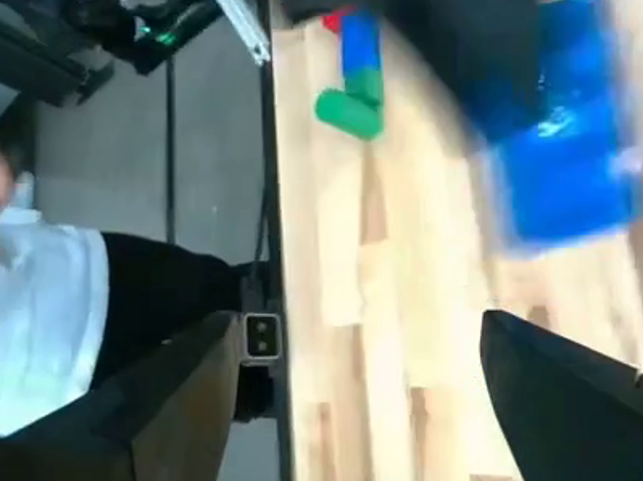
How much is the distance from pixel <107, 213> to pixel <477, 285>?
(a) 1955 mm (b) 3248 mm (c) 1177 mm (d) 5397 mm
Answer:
(a)
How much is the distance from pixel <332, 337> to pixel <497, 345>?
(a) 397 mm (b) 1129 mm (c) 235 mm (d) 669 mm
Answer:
(a)
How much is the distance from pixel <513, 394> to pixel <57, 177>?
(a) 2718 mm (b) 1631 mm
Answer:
(a)
